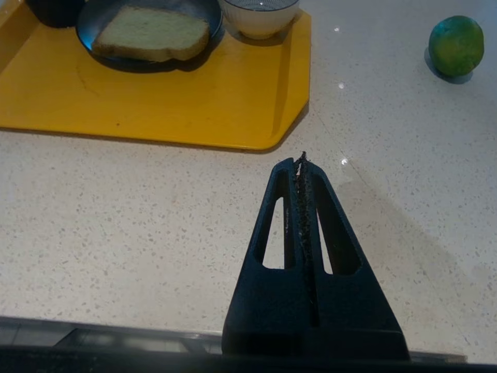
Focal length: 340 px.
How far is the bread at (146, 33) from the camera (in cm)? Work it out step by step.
Real size ≈ 14.0 cm
Endpoints: (103, 29), (208, 40)
Size in pixels = √((208 − 103)² + (40 − 29)²) = 106 px
Distance = focal length × real size / size in pixels = 340 × 14.0 / 106 = 44.9 cm
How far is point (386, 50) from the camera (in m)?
0.477
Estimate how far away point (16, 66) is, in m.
0.439
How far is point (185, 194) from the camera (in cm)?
34.6
